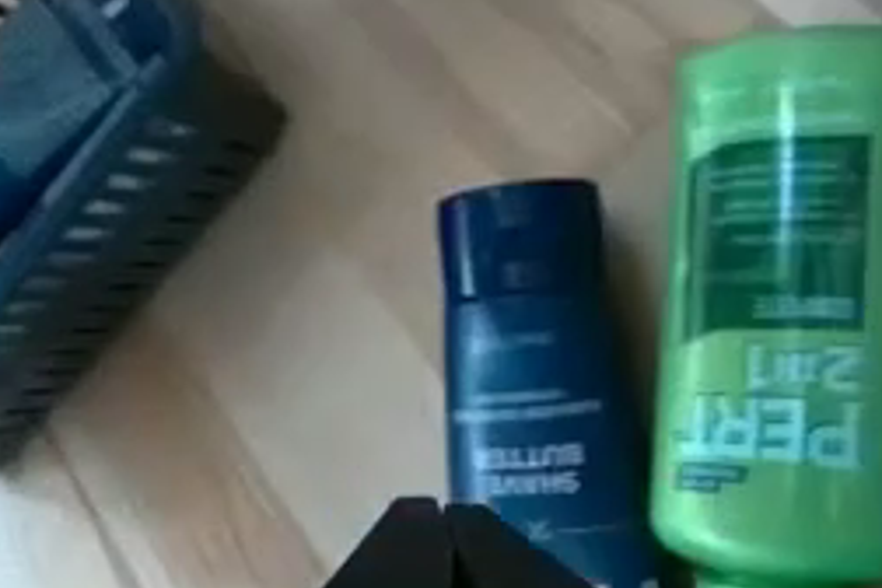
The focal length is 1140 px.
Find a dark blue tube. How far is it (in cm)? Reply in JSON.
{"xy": [526, 393], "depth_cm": 18.6}
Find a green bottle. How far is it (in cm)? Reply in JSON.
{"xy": [796, 351], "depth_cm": 16.2}
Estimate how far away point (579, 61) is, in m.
0.21
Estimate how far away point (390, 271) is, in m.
0.23
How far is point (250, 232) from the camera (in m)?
0.25
